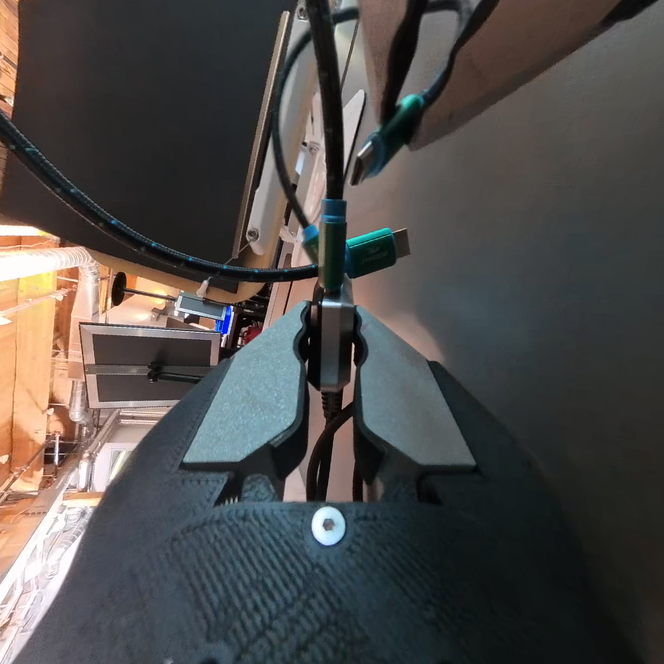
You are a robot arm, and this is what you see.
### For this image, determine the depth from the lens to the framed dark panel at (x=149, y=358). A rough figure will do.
~0.72 metres

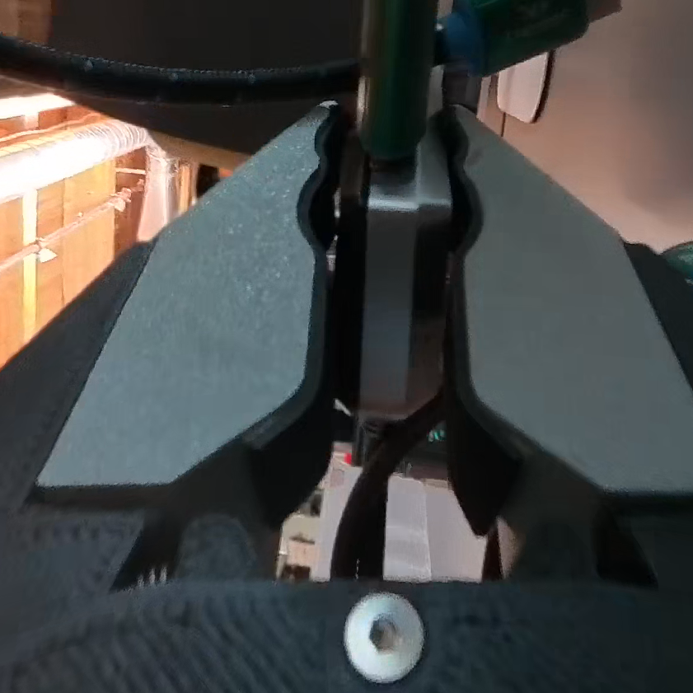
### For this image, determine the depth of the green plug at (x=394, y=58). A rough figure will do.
~0.09 metres

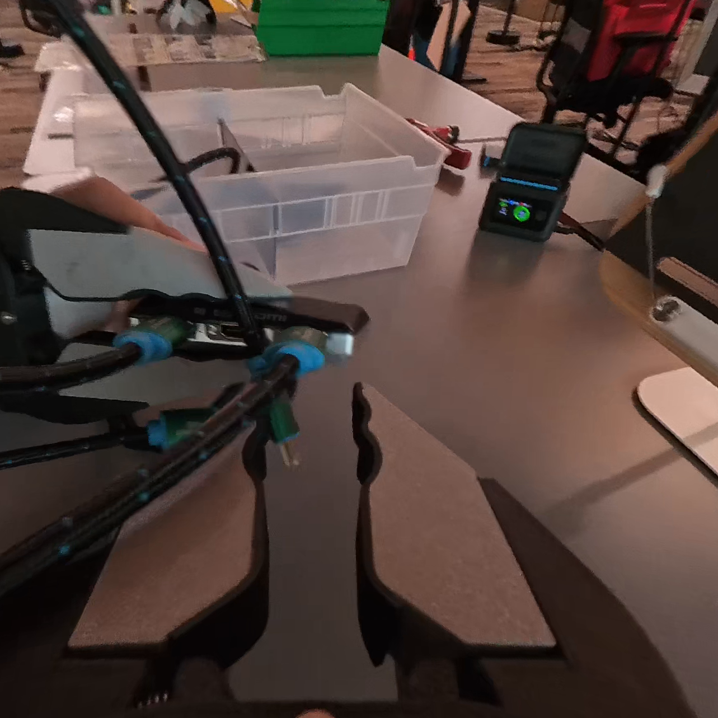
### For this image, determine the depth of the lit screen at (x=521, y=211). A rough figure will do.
~0.51 metres

